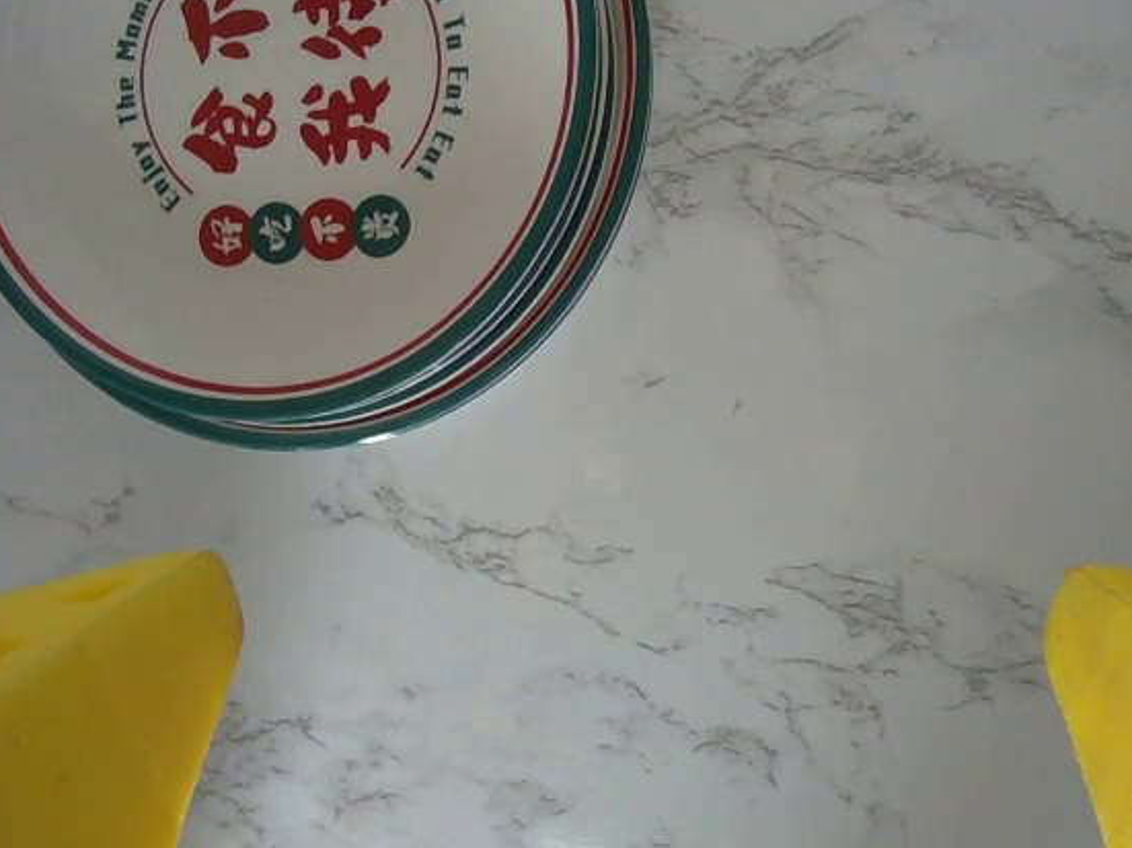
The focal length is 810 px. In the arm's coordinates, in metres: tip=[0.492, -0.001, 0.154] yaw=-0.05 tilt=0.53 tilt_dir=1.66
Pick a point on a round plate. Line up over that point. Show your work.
Round plate: at (259, 196)
Where the gripper would land: (685, 458)
Offset right in the picture: about -0.114 m
Offset up in the picture: about 0.072 m
Picture right, in the arm's axes = (cos(yaw), sin(yaw)) = (cos(-0.05), sin(-0.05)) = (0.999, -0.050)
Picture up, in the arm's axes = (-sin(yaw), cos(yaw)) = (0.050, 0.999)
Move = offset right * picture right + offset up * picture up = -0.114 * (0.999, -0.050) + 0.072 * (0.050, 0.999) = (-0.110, 0.078) m
Target = tip + move = (0.492, -0.001) + (-0.110, 0.078) = (0.382, 0.077) m
Distance to move = sqrt((-0.110)^2 + 0.078^2) = 0.135 m
Lined up before the move (within 0.02 m)? 0.135 >= 0.02, so no
